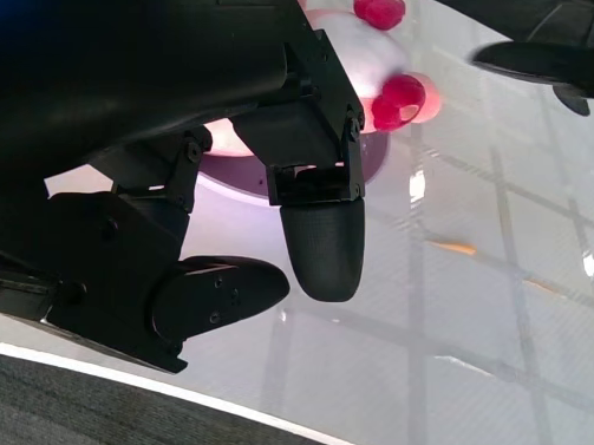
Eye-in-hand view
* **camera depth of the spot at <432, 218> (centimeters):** 35.5
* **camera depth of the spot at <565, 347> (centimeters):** 33.8
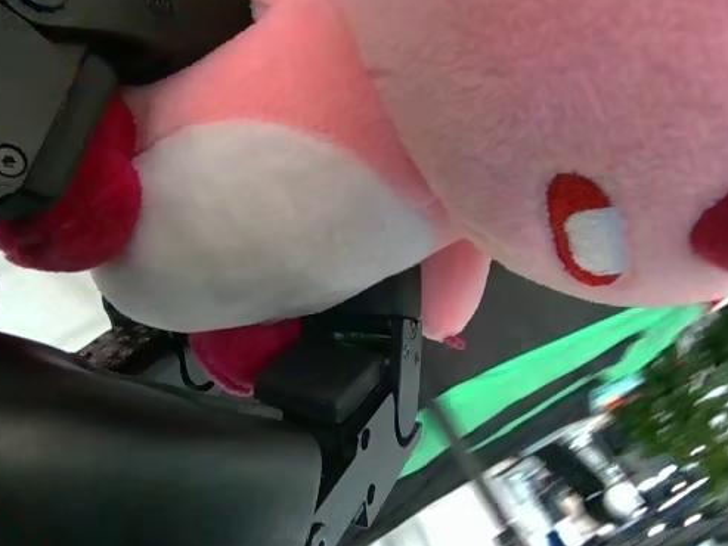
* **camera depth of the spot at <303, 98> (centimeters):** 8.5
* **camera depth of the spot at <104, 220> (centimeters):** 7.8
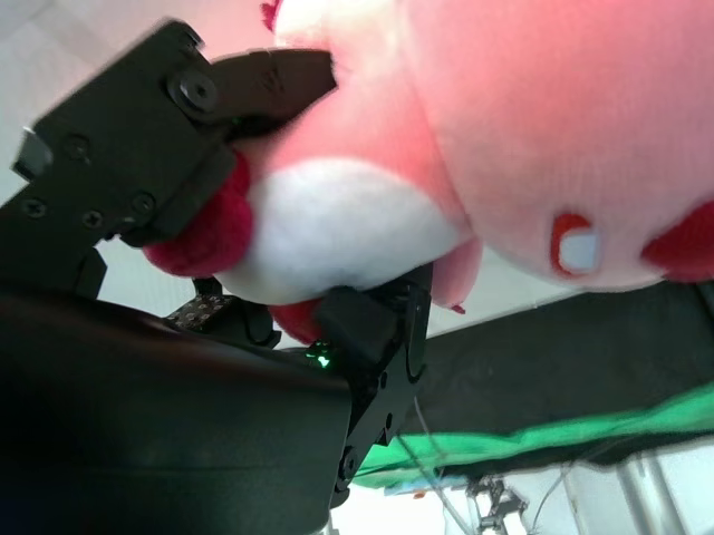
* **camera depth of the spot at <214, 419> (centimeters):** 6.3
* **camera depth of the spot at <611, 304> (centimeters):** 64.1
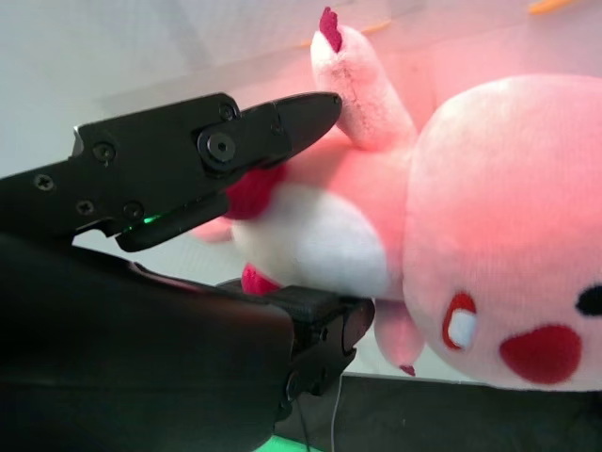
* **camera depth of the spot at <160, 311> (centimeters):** 6.3
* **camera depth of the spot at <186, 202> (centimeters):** 8.1
